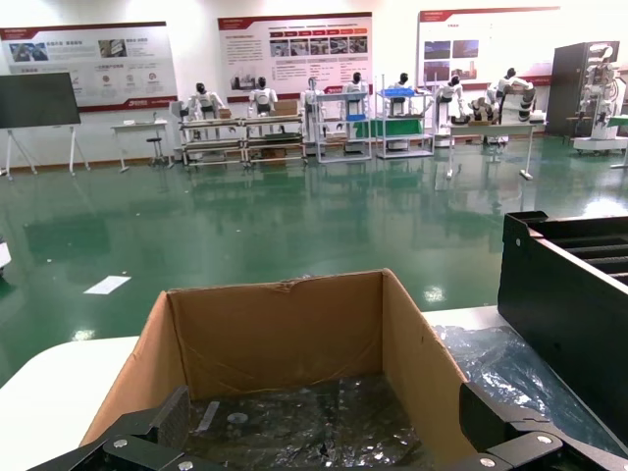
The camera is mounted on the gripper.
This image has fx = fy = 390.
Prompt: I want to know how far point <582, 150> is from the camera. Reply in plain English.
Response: Its depth is about 5.68 metres.

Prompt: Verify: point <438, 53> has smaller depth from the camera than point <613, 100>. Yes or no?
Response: No

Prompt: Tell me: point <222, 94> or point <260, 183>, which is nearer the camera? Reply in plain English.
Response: Point <260, 183>.

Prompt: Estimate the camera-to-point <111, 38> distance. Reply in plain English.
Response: I'd say 5.87 metres.

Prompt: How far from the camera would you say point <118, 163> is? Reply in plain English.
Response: Approximately 6.46 metres.

